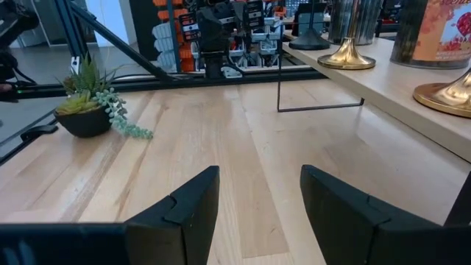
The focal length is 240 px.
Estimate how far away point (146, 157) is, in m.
0.396
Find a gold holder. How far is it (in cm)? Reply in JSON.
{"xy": [445, 96], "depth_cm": 17.1}
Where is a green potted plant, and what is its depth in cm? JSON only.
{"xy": [92, 110], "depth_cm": 43.7}
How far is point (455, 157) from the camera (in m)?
0.364
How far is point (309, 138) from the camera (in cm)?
43.1
